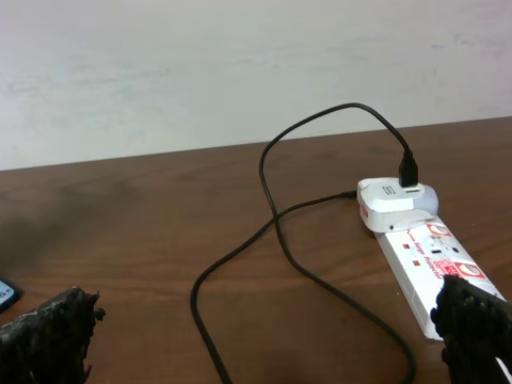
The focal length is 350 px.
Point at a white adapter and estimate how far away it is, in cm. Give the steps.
Location: (397, 207)
Opposite edges: (360, 205), (437, 205)
Size in pixels = 437 - 360 = 77 px
True size ≈ 7.1 cm
Distance = focal length × true size / size in pixels = 350 × 7.1 / 77 = 32.3 cm
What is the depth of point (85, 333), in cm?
9.0
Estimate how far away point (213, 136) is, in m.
0.602
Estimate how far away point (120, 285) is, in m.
0.352
